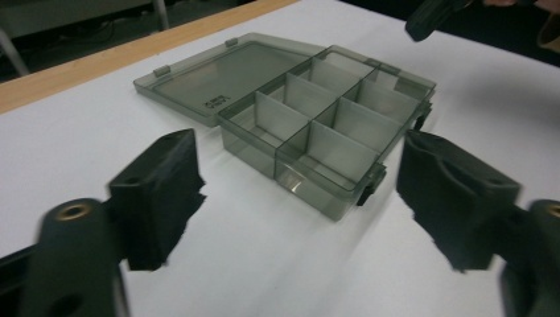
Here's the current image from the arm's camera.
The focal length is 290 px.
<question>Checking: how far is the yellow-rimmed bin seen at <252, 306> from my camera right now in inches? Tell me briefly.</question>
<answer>I can't see the yellow-rimmed bin here.</answer>
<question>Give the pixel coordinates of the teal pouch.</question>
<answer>This photo doesn't show any teal pouch.</answer>
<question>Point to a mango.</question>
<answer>I don't see a mango.</answer>
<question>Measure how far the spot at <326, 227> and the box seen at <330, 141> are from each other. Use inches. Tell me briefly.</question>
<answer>Approximately 3 inches.</answer>
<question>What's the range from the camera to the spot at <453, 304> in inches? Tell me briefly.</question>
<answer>It's about 7 inches away.</answer>
